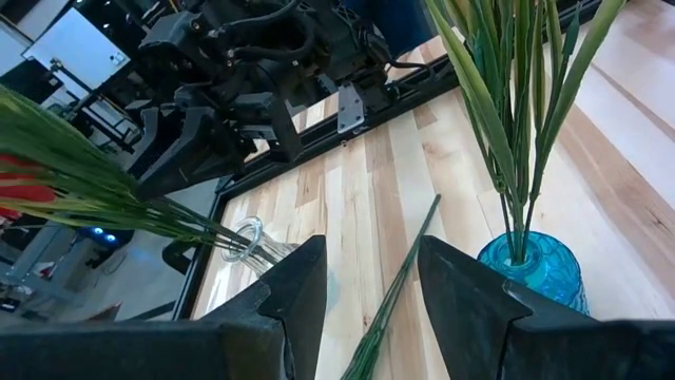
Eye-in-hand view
Input: Range to the point at (369,243) in millimetres?
Output: roughly 418 millimetres
Input: the point at (572,145) vs the point at (169,177), which is further away
Output: the point at (572,145)
Input: closer to camera: the point at (351,172) or the point at (97,280)?
Output: the point at (351,172)
Input: Does the gap between the lens and the point at (591,129) exceed 200 millimetres? Yes or no?
Output: yes
